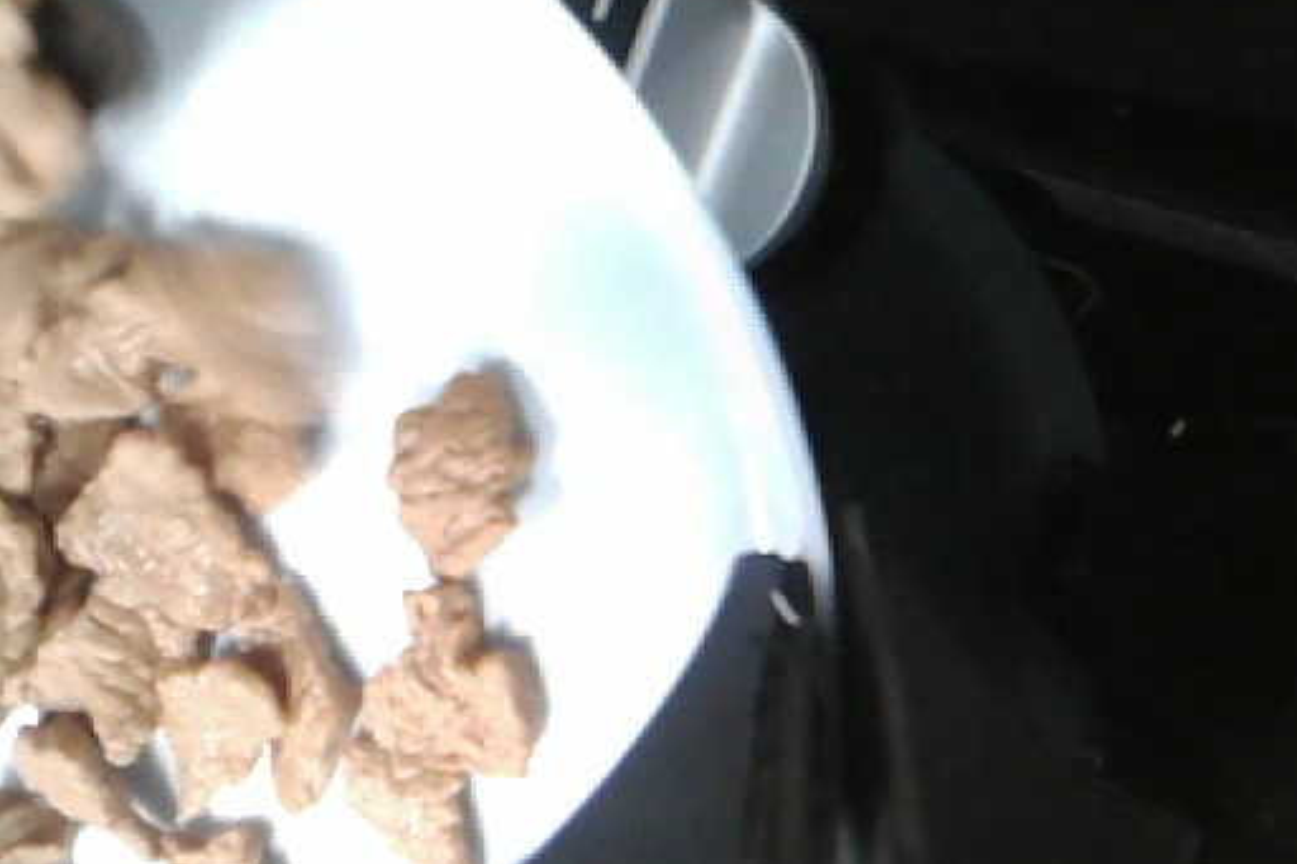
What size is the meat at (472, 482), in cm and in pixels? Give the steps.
Actual size: about 1.7 cm
Edges: (423, 407), (507, 534)
Size in pixels = sqrt((507 - 423)^2 + (534 - 407)^2) = 152 px
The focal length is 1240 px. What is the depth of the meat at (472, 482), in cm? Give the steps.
Depth = focal length * actual size / size in pixels = 1240 * 1.7 / 152 = 13.9 cm
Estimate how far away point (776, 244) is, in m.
0.164
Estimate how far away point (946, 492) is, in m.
0.165
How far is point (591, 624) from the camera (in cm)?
13.2
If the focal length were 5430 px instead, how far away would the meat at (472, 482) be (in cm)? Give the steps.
Depth = focal length * actual size / size in pixels = 5430 * 1.7 / 152 = 60.7 cm
